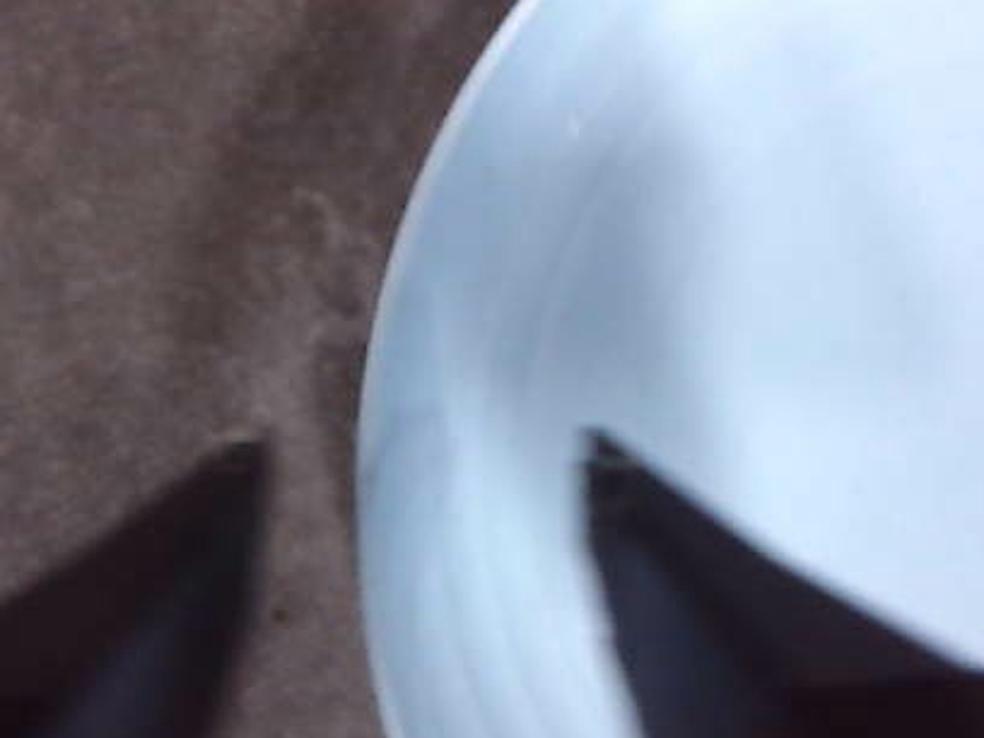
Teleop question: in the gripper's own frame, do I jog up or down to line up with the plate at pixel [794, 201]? up
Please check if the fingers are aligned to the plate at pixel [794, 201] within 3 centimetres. no
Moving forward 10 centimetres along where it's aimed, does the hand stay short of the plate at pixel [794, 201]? no
